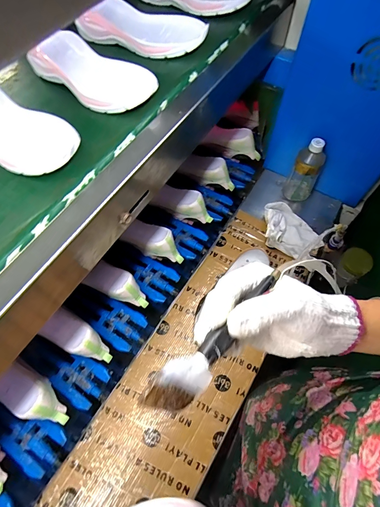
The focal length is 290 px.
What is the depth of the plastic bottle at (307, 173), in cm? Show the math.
Edges: (320, 138), (292, 201)
Real size across the line of sight ≈ 17.5 cm
Apparent size = √((320 - 292)² + (201 - 138)²) = 69 px
Distance from the camera = focal length × real size / apparent size = 290 × 17.5 / 69 = 73.6 cm
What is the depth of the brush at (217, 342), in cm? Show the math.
Edges: (141, 401), (280, 273)
Real size across the line of sight ≈ 15.3 cm
Apparent size = √((280 - 141)² + (401 - 273)²) = 189 px
Distance from the camera = focal length × real size / apparent size = 290 × 15.3 / 189 = 23.5 cm
